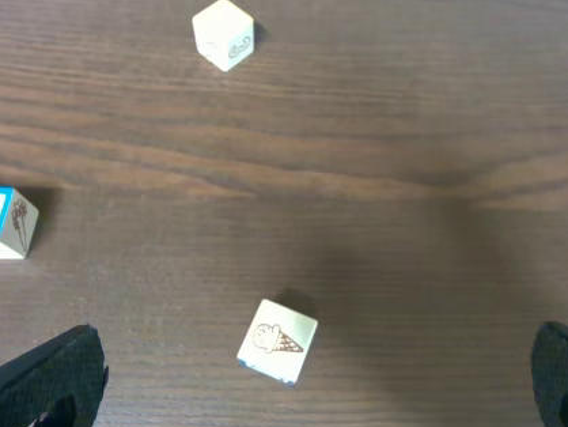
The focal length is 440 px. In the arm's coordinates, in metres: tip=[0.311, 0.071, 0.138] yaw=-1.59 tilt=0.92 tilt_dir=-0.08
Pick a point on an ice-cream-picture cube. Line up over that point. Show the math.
Ice-cream-picture cube: pixel (276, 343)
Going straight down, the gripper lands at: (288, 401)
Error right in the image: about -0.007 m
Error up in the image: about 0.024 m
Image right, in the arm's axes = (cos(yaw), sin(yaw)) = (cos(-1.59), sin(-1.59)) = (-0.019, -1.000)
Image up, in the arm's axes = (-sin(yaw), cos(yaw)) = (1.000, -0.019)
Move = error right * image right + error up * image up = -0.007 * (-0.019, -1.000) + 0.024 * (1.000, -0.019) = (0.024, 0.007) m
Target = tip + move = (0.311, 0.071) + (0.024, 0.007) = (0.335, 0.078) m
Distance to move = sqrt(0.024^2 + 0.007^2) = 0.025 m
Lined up before moving (within 0.02 m)? 0.025 >= 0.02, so no
